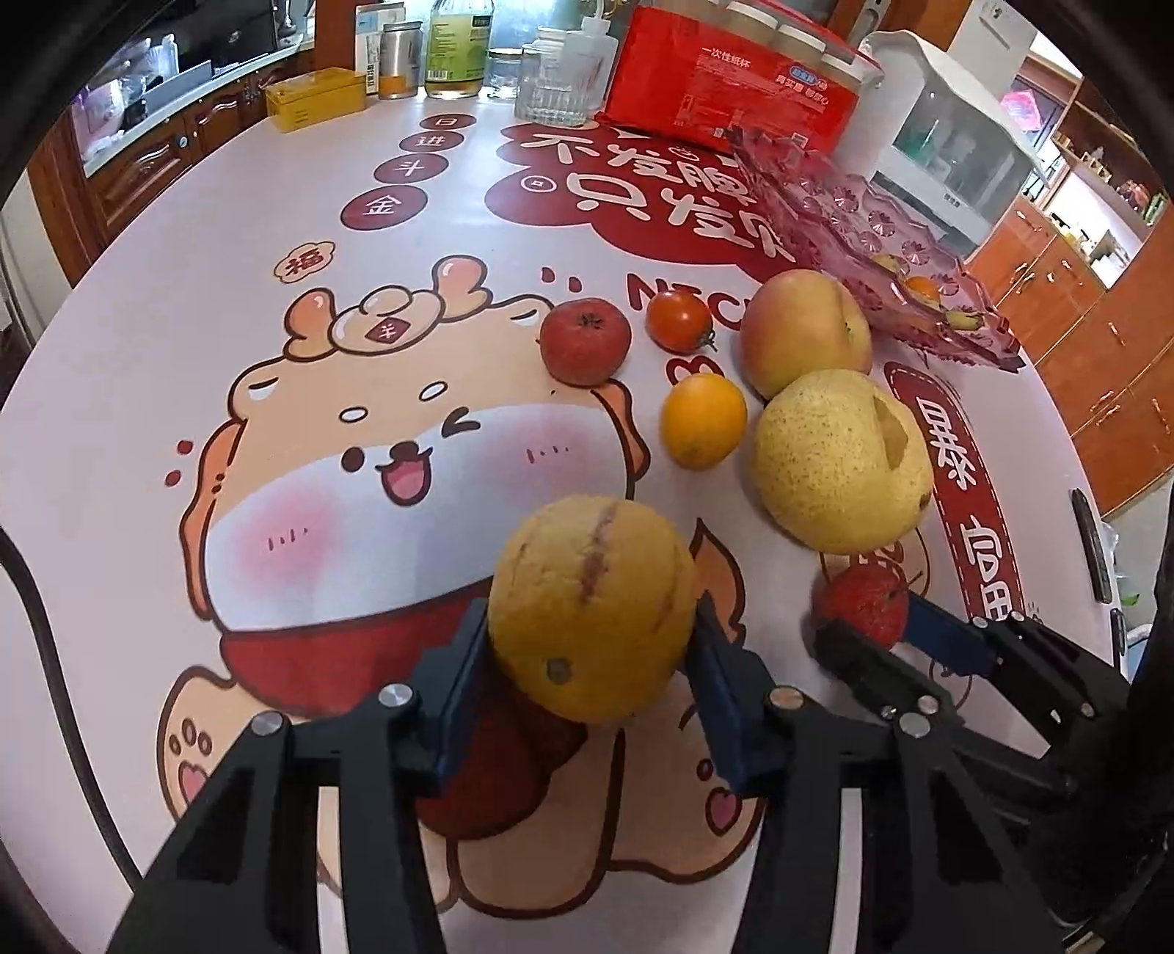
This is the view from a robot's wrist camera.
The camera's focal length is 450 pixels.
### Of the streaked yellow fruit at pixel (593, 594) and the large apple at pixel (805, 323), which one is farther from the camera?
The large apple.

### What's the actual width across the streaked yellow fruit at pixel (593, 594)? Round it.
Approx. 4 cm.

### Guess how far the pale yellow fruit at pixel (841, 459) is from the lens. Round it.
Approx. 12 cm.

